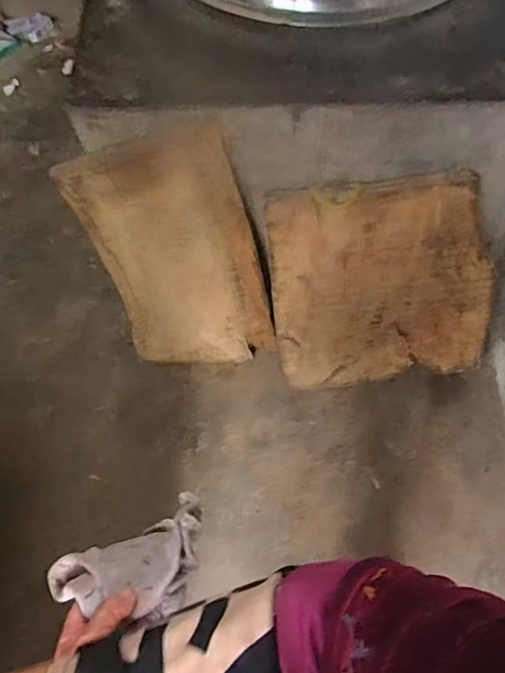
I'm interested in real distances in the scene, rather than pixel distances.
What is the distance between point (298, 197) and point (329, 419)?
581mm

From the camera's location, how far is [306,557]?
1.224 m

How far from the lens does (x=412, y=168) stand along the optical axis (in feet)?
3.389

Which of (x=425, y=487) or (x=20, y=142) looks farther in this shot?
(x=20, y=142)

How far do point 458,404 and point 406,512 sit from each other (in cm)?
31.5

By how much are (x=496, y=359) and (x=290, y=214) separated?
68.8 cm

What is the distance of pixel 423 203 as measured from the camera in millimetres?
1089

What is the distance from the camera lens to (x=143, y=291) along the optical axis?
1.217m

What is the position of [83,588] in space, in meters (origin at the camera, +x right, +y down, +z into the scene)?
(-0.146, 0.219, 0.444)

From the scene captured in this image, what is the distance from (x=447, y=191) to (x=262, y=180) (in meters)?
0.374

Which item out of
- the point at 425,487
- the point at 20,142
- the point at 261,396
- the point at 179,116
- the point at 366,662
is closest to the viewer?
the point at 366,662

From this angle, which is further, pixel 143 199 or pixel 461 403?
pixel 461 403

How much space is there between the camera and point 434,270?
1.183m

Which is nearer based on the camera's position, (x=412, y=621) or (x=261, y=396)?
(x=412, y=621)

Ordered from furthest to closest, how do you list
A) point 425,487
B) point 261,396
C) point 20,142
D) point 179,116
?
point 20,142 > point 261,396 > point 425,487 > point 179,116

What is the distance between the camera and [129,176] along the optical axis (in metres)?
1.010

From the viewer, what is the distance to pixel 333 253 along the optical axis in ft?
3.671

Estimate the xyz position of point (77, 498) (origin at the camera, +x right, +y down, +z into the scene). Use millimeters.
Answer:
(-442, 416, 1324)

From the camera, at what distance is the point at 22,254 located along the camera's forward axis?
68.00 inches

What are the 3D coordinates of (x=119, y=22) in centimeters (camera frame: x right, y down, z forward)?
(-24.4, -57.7, 104.3)

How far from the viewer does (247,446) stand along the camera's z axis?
133.1 centimetres

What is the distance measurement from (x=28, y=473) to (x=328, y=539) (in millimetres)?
781

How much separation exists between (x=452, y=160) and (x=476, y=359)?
553mm
